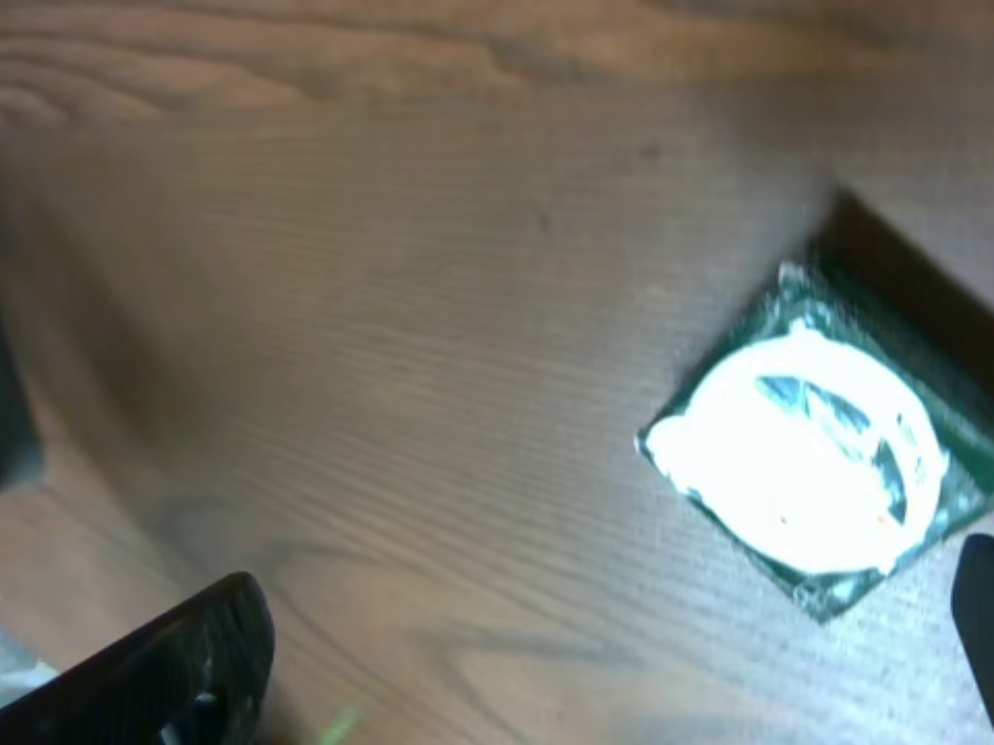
In the wrist camera image, what side-to-side and up-down translation aligns the tool tip with the green packet?
right 4.9 cm, then up 0.1 cm
Along the gripper's pointing direction, would the green packet lie beyond a 3 cm advance?
yep
